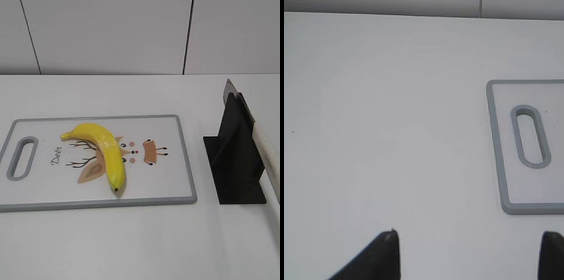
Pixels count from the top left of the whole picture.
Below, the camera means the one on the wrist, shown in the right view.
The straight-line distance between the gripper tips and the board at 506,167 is 315 mm.
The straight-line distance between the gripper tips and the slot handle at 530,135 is 366 mm.
